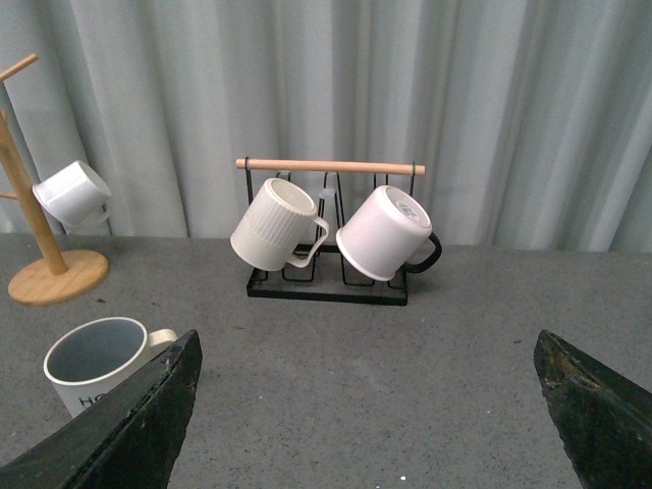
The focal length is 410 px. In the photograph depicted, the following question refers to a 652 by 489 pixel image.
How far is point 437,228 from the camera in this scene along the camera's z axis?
731mm

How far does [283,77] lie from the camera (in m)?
0.611

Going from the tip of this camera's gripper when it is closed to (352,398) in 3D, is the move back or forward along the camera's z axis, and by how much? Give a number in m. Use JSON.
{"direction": "forward", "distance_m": 0.325}

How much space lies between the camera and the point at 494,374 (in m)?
0.452

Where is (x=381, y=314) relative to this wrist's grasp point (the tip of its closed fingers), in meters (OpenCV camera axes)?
(0.066, 0.065, 0.443)

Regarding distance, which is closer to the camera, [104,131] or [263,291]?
[263,291]

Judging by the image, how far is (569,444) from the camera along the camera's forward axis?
0.086 metres

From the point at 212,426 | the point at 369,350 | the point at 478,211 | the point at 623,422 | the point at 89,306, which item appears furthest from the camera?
the point at 478,211

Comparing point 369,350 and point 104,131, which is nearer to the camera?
point 369,350

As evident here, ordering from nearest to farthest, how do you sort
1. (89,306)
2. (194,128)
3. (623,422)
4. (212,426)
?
(623,422) → (212,426) → (89,306) → (194,128)

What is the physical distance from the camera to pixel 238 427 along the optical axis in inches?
15.58

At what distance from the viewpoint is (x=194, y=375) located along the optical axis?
9.3cm

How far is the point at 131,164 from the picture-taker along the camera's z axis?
650 millimetres

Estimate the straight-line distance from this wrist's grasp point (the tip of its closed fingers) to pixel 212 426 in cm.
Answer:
35.4

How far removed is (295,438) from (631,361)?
397mm

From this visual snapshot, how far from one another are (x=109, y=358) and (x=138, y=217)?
37.0 cm

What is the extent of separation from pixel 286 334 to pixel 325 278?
0.418 ft

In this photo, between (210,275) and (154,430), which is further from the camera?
(210,275)

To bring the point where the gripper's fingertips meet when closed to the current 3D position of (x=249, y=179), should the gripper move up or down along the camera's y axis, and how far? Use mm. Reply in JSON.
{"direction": "up", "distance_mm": 118}

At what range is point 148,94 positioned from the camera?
596 mm

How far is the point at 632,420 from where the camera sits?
70mm

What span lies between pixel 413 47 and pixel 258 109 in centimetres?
23.9

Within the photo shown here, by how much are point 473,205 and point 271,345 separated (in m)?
0.411

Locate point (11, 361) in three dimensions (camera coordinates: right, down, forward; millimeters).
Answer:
(-371, 132, 473)

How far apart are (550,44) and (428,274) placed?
14.63 inches

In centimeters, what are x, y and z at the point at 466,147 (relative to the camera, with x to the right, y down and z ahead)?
(22.1, -16.2, 64.2)

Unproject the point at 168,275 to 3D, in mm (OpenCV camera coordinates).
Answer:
(-244, 41, 624)
